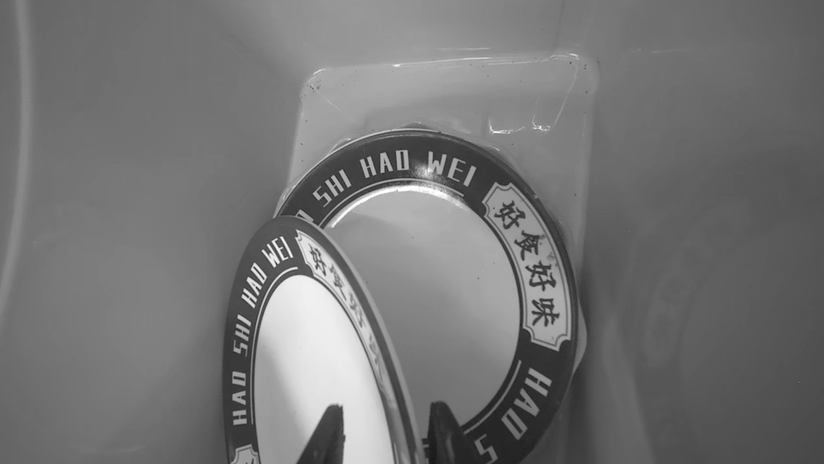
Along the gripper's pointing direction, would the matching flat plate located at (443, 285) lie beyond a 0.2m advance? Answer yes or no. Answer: no
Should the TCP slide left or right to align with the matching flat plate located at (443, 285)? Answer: right
